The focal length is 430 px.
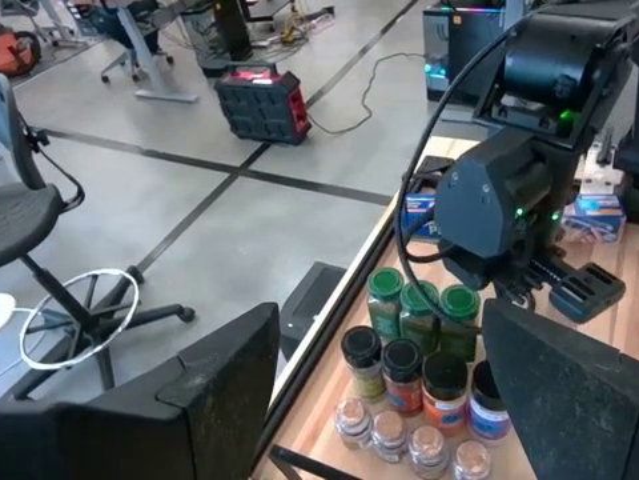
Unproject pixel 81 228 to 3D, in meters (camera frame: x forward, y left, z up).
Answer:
(2.446, 1.321, 0.063)

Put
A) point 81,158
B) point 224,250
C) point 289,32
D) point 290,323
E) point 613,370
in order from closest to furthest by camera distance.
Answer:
1. point 613,370
2. point 290,323
3. point 224,250
4. point 81,158
5. point 289,32

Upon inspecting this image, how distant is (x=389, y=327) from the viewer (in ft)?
1.727

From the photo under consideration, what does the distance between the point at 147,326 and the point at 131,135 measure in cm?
190.3

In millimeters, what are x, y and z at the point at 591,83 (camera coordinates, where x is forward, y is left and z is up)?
(262, -171, 98)

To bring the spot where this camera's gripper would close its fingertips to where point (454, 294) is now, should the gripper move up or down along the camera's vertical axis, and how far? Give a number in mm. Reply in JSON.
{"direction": "down", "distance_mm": 40}

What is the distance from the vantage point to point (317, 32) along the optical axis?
13.235 ft

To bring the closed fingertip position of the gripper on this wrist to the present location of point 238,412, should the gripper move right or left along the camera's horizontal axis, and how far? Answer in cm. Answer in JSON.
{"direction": "left", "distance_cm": 2.9}

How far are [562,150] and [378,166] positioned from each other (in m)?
2.092

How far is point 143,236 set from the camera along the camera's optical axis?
7.501 ft

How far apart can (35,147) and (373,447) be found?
131.2 centimetres

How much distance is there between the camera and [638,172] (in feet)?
2.022

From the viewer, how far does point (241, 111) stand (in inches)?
105.83

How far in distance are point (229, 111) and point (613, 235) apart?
2451mm

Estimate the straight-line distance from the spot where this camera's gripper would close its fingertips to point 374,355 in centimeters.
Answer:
36.5

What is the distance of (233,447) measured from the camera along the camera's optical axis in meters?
0.076

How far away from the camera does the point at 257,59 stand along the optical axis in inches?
151.19

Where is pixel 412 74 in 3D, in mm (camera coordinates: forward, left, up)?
(3048, -661, 1182)

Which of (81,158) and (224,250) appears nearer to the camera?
(224,250)

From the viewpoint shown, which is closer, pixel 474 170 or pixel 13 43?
pixel 474 170

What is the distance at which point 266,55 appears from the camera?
3860 mm

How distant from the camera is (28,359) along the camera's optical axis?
155.6 cm

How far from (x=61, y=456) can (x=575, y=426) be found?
0.072 m

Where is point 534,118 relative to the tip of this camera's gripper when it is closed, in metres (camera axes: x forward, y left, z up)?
(0.172, -0.129, 0.101)

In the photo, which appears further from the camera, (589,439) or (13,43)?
(13,43)

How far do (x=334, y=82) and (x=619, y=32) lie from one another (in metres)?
3.133

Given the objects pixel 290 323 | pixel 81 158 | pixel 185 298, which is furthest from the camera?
pixel 81 158
